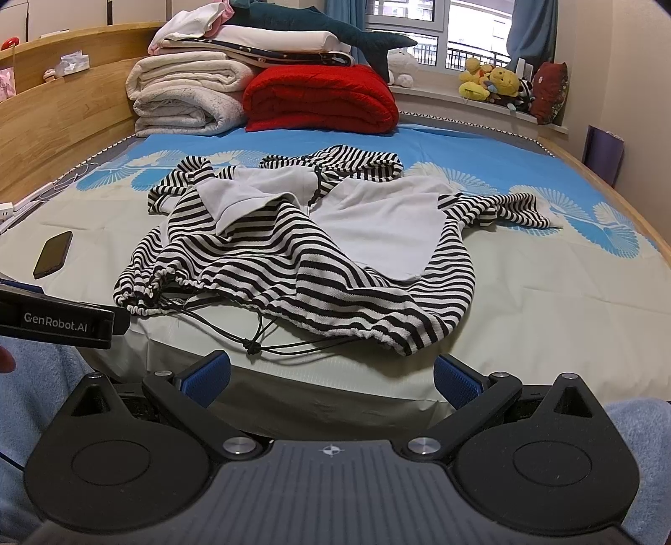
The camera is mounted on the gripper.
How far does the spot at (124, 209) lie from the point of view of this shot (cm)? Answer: roughly 60.5 centimeters
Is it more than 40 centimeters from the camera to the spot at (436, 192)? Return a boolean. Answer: true
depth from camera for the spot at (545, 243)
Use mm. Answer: roughly 532 millimeters
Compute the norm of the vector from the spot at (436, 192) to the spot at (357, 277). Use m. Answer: roughly 0.366 meters
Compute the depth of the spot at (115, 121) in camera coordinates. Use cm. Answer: roughly 104.3 centimeters
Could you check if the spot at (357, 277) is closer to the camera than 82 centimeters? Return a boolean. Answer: true
